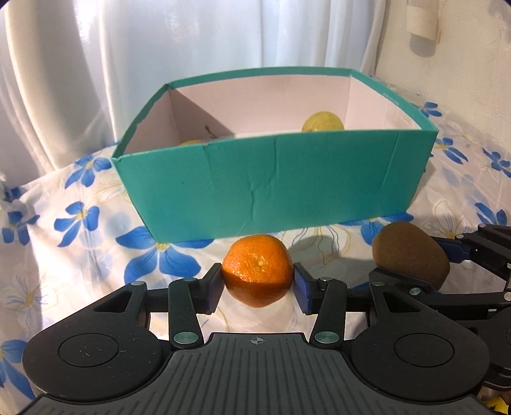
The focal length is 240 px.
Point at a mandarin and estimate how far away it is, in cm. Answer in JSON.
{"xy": [257, 270], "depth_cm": 12.1}
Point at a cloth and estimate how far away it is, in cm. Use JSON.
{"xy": [96, 255], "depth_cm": 22.3}
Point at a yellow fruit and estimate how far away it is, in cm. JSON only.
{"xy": [323, 121], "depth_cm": 28.0}
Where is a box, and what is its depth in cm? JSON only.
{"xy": [275, 188], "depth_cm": 19.0}
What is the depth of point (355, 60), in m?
0.542
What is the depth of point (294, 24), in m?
0.388
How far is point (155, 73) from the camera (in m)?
0.335
